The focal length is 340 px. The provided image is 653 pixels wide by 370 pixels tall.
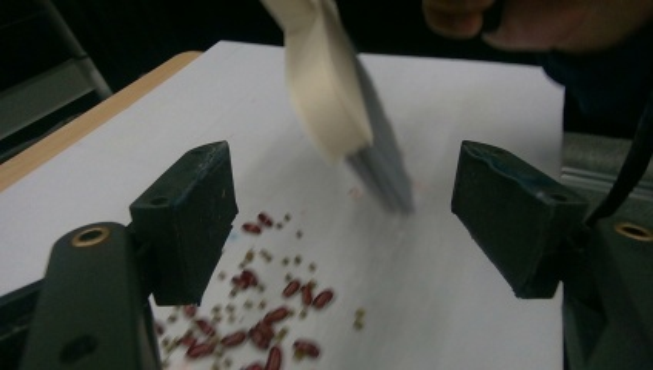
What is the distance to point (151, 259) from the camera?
0.074 meters

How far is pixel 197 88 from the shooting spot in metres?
0.455

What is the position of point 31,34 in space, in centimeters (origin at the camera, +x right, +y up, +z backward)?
(-117.7, 60.1, -132.6)

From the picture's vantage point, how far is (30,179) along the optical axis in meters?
0.352

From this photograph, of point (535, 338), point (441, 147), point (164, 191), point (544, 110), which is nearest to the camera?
point (164, 191)

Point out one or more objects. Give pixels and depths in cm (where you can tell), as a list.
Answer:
- blurred brush (339, 99)
- beans (262, 319): 21.2 cm

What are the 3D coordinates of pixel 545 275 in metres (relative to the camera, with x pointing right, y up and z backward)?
(0.052, -0.021, -0.079)

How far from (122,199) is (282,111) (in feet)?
0.616

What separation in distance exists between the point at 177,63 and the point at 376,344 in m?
0.563

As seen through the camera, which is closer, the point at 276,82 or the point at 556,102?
the point at 556,102

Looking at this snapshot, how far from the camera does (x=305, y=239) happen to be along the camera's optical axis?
0.834 feet

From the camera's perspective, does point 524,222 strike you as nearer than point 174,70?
Yes

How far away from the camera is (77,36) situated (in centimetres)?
141.4

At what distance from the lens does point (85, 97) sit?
1.576 m

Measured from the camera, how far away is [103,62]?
153.0 cm

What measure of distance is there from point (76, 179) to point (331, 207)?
27.3 centimetres

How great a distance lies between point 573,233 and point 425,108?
1.002 feet

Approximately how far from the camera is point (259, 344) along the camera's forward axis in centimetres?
20.0
